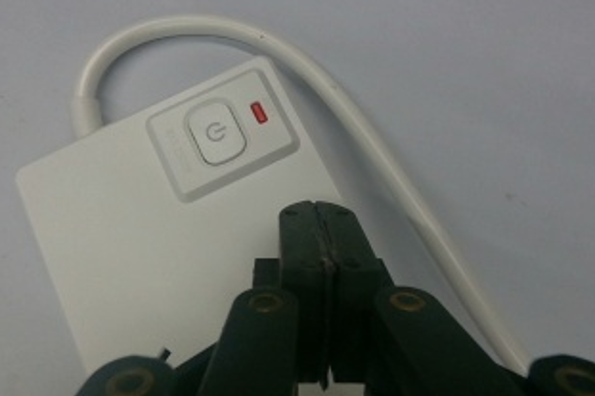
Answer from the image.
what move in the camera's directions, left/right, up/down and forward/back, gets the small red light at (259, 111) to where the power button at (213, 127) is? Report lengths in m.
0.013 metres left, then 0.005 metres down, then 0.001 metres back.
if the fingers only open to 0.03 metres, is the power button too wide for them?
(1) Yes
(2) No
(2)
